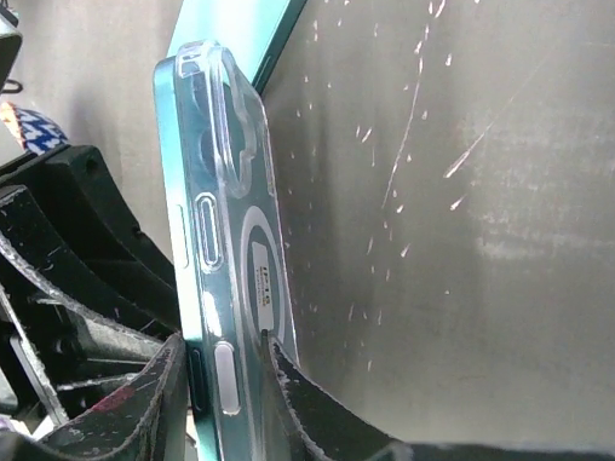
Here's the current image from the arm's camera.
The phone at pixel x=212, y=126 appears at a camera distance of 13 centimetres.
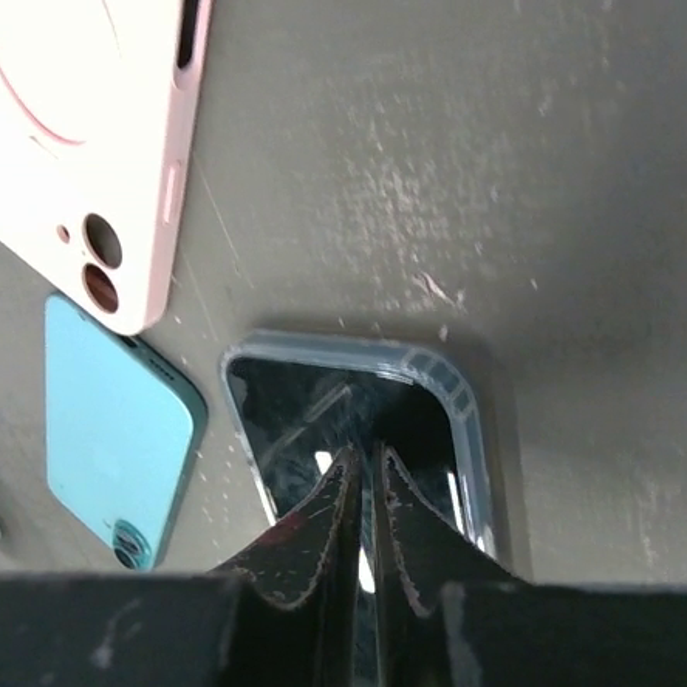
The cased phone at pixel x=76, y=92 appears at a camera distance of 14 centimetres.
